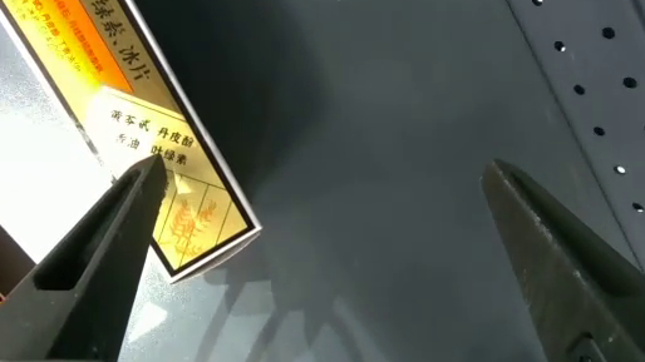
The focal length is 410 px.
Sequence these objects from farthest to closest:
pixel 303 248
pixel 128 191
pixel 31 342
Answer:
pixel 303 248, pixel 128 191, pixel 31 342

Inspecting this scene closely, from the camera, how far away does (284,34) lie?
0.18 metres

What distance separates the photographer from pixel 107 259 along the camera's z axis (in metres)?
0.08

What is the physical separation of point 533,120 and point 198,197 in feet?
0.57

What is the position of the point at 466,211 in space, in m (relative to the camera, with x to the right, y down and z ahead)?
(0.072, 0.015, 0.215)

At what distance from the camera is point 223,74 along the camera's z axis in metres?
0.17

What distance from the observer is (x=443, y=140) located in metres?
0.21

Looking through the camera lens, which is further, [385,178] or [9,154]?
[385,178]

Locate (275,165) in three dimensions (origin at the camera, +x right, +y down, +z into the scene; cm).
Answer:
(-2.2, -0.7, 18.7)

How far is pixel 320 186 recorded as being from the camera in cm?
19.4

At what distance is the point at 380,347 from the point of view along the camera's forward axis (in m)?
0.22

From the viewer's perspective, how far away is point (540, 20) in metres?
0.20

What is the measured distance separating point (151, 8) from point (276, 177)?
0.288ft

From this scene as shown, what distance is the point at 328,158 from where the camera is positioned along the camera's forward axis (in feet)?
0.63

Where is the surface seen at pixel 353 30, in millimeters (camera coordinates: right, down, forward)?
(13, -68, 188)

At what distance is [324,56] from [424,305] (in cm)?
13.6

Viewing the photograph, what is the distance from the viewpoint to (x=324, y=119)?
0.621ft

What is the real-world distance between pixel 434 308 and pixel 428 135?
9.1 cm

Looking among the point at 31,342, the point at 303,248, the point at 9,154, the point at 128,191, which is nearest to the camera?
the point at 31,342

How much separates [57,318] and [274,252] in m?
0.13

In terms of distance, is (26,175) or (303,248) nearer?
(26,175)

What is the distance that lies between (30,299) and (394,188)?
0.16 meters

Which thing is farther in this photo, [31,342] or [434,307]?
[434,307]
